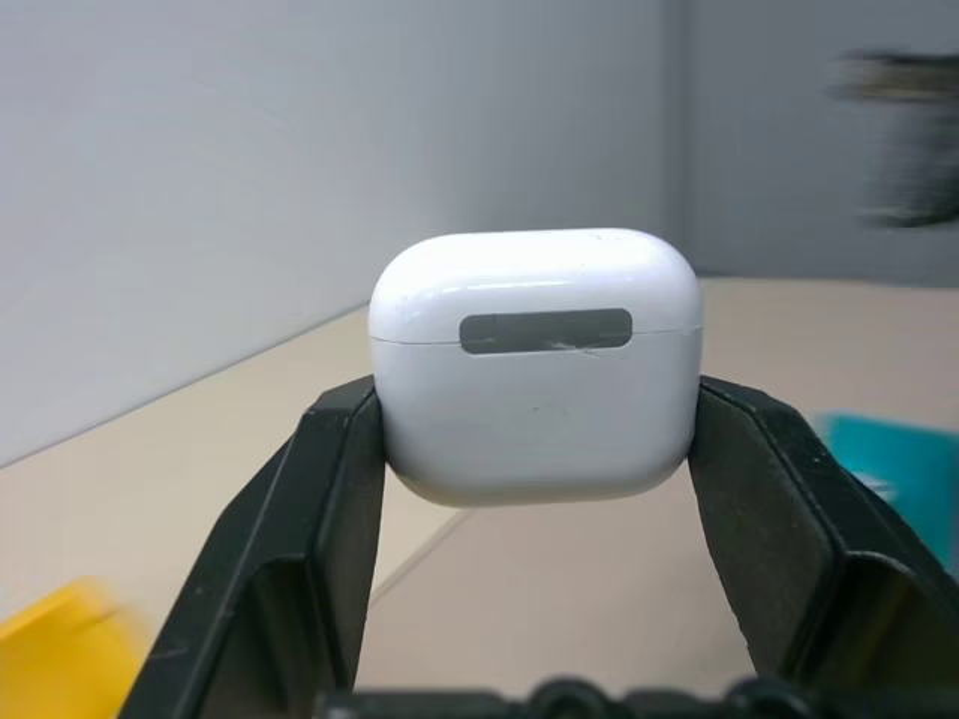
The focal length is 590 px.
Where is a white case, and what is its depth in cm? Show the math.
Position in the image: (537, 352)
Edges: (375, 374), (699, 359)
Apparent size = √((699 - 375)² + (374 - 359)²) = 324 px
Physical size ≈ 4.7 cm
Distance = focal length × physical size / apparent size = 590 × 4.7 / 324 = 8.6 cm
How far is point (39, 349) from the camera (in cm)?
50.5
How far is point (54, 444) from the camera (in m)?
0.523
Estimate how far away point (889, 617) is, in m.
0.059
